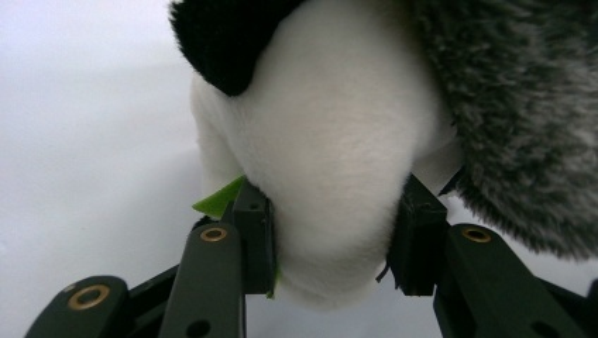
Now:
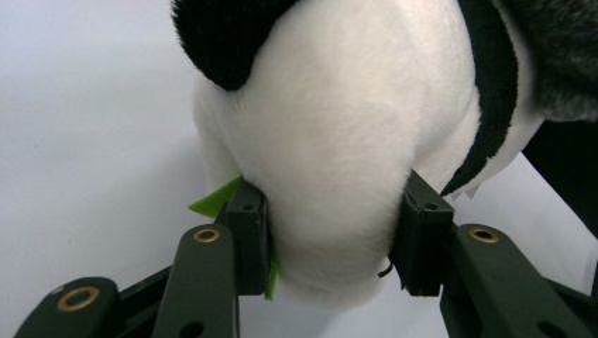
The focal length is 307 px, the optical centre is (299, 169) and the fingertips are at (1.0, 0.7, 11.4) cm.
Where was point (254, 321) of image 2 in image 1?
[258, 322]
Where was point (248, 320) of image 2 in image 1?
[253, 321]
